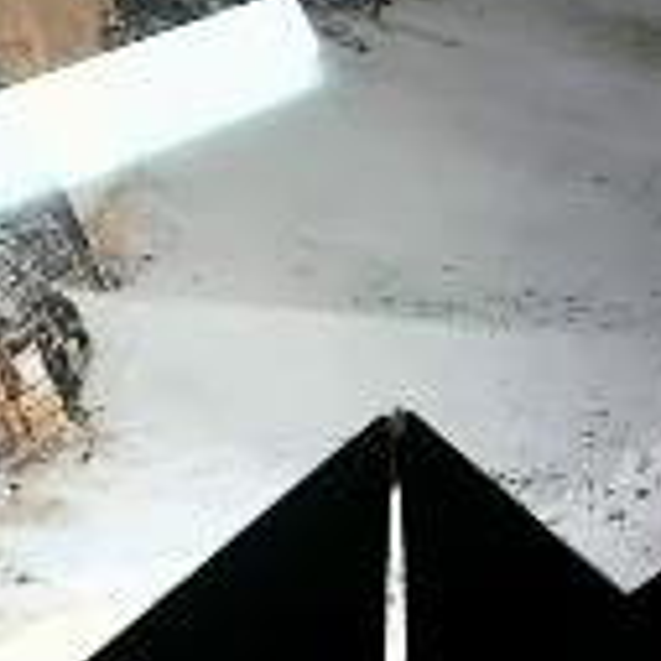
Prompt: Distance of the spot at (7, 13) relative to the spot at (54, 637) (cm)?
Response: ~33.4 centimetres

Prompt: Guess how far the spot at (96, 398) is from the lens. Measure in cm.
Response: ~65.0 centimetres

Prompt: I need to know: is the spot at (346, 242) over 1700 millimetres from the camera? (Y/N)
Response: N

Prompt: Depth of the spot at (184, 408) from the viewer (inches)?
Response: ~26.1 inches

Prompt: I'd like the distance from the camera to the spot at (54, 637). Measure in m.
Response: ~0.619 metres

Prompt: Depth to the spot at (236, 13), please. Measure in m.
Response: ~0.725 metres

